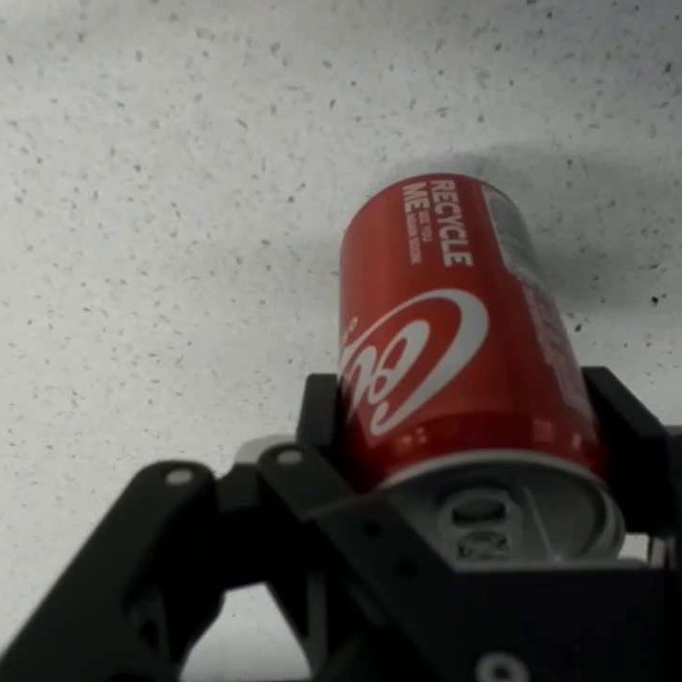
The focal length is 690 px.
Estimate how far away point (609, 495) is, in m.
0.122
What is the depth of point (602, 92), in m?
0.198
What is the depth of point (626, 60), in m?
0.191
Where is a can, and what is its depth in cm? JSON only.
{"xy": [472, 443], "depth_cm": 11.6}
